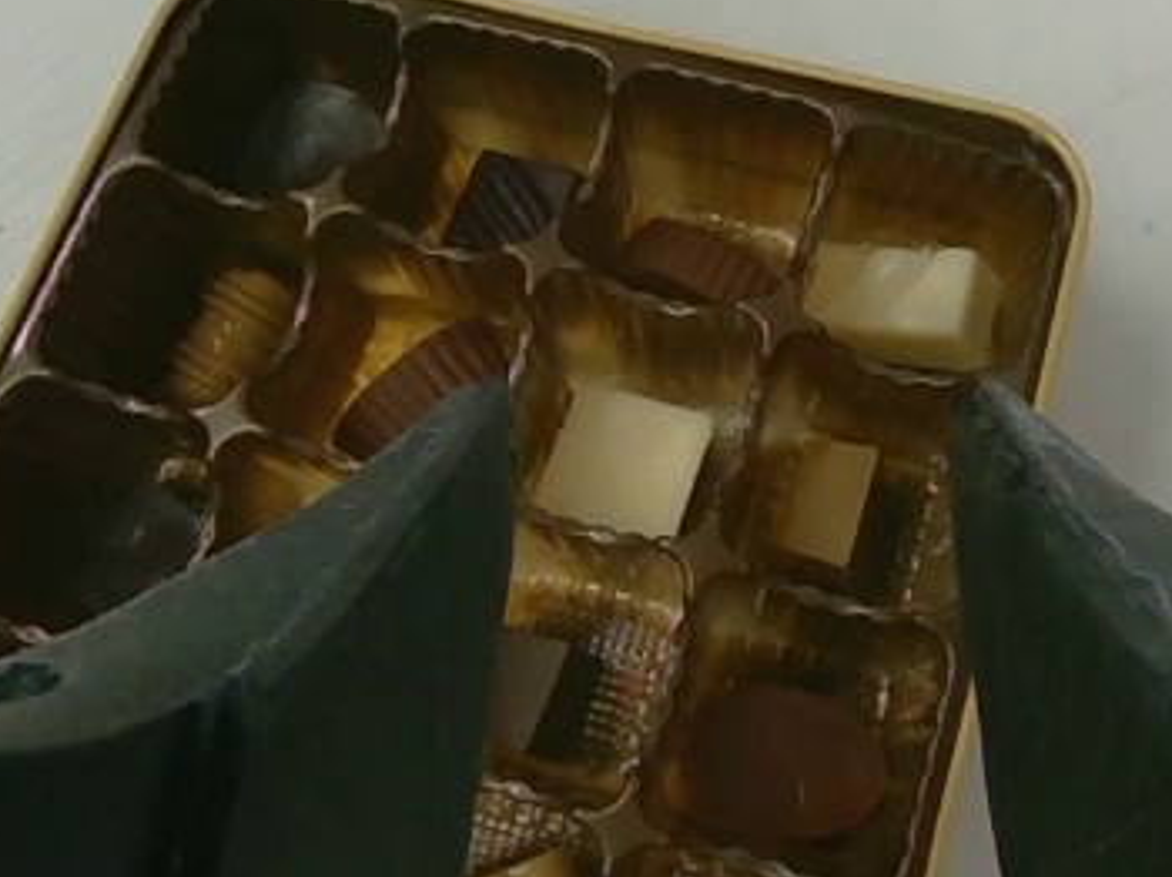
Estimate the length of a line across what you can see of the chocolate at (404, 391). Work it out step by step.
Real size ≈ 3.5 cm
Opposite edges: (335, 437), (498, 331)
Apparent size = √((498 - 335)² + (437 - 331)²) = 194 px
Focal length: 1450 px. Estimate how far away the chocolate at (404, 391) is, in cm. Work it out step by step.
Depth = focal length × real size / apparent size = 1450 × 3.5 / 194 = 26.2 cm
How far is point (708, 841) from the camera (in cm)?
23.9
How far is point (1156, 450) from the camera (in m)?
0.289
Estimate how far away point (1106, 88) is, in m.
0.320
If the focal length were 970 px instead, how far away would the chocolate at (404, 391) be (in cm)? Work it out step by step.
Depth = focal length × real size / apparent size = 970 × 3.5 / 194 = 17.5 cm
